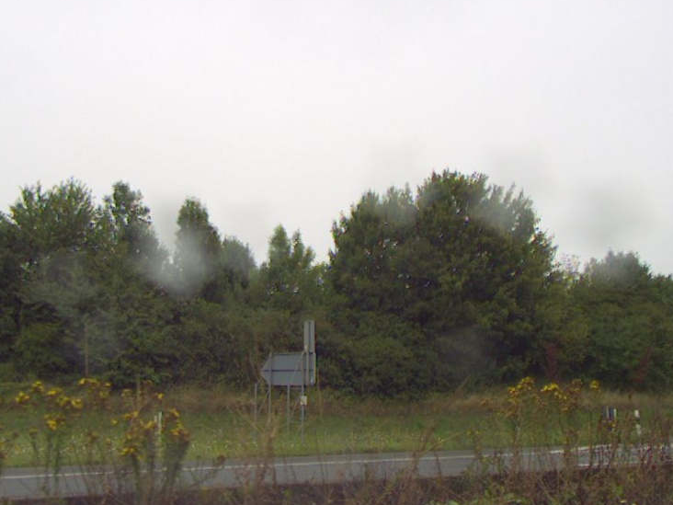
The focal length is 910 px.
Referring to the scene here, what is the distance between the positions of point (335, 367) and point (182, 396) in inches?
307

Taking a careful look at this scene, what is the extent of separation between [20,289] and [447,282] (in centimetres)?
2162

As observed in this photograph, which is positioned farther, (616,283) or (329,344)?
(616,283)

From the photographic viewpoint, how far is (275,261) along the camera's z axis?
5200 cm

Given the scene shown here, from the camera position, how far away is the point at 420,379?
45.9 m

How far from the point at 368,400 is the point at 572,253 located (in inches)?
707

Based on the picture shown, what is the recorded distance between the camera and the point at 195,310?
4707 centimetres

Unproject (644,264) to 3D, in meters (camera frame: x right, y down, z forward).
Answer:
(17.22, 0.84, 54.64)

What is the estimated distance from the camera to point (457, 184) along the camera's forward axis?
4928 centimetres

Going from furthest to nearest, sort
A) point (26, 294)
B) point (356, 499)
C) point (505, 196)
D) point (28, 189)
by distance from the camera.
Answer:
1. point (505, 196)
2. point (28, 189)
3. point (26, 294)
4. point (356, 499)

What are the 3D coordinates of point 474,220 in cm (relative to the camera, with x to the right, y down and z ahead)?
(692, -152, 4869)

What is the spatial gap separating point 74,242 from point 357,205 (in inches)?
663

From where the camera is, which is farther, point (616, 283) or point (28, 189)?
point (616, 283)

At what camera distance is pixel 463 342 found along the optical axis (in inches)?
1841

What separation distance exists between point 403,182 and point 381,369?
1276 cm

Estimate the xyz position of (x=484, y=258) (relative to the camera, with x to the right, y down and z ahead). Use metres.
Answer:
(7.45, 0.40, 48.68)

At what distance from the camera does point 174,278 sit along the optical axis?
49463 mm

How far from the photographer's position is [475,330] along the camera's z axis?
4696 centimetres

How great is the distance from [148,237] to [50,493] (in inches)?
1856

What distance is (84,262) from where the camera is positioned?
153ft

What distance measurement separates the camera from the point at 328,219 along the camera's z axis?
168ft

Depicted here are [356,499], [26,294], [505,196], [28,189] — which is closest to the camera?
[356,499]

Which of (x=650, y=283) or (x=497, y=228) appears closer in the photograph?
(x=497, y=228)
